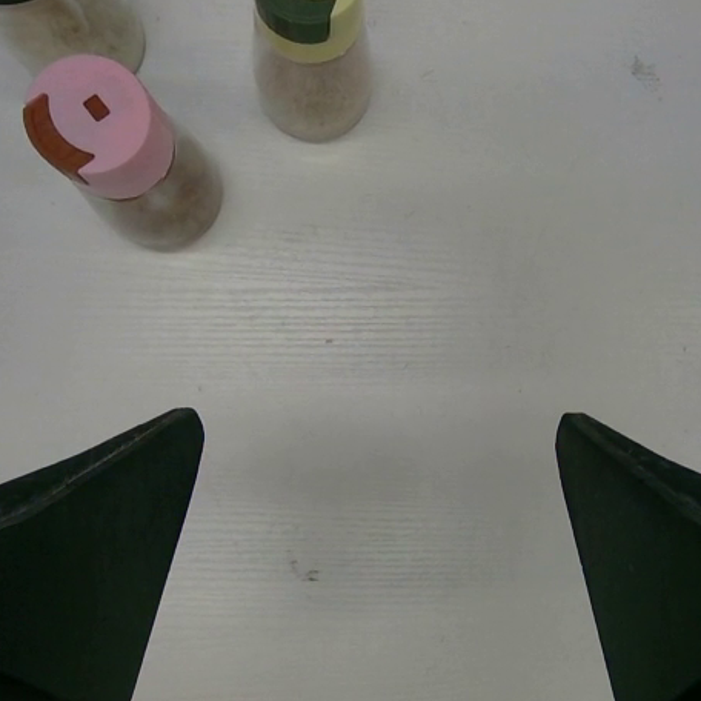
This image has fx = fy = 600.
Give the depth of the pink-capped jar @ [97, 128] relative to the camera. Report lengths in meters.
0.222 meters
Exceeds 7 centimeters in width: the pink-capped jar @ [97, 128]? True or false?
False
